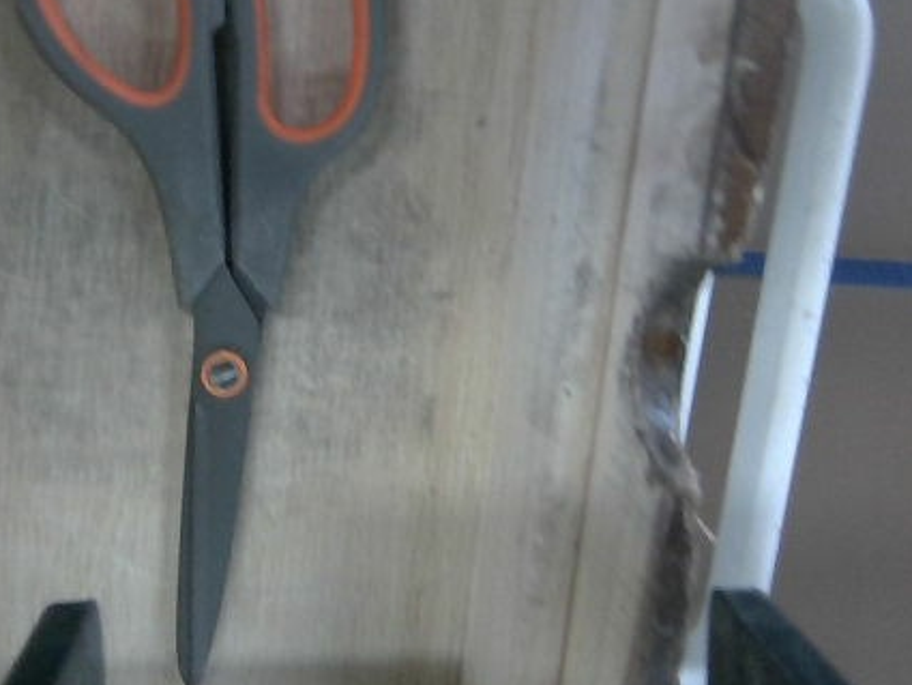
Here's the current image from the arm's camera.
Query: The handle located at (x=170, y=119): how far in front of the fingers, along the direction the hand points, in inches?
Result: 1.5 inches.
